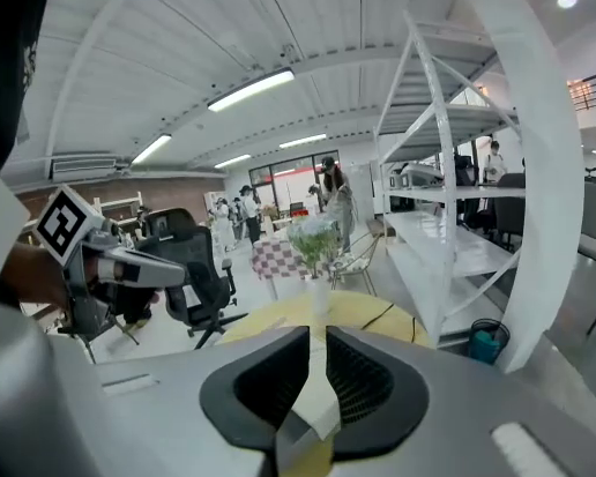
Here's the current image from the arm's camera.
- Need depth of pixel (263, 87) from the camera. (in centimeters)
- Approximately 169.1cm.
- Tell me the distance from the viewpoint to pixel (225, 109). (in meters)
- Roughly 2.549m.
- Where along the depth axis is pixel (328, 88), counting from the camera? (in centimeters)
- The depth is 237.6cm.
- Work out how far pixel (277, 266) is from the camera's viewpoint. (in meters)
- Its depth is about 1.538m.
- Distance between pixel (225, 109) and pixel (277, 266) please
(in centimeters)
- My estimate is 290.2cm.
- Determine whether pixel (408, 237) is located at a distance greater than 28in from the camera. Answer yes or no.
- Yes.
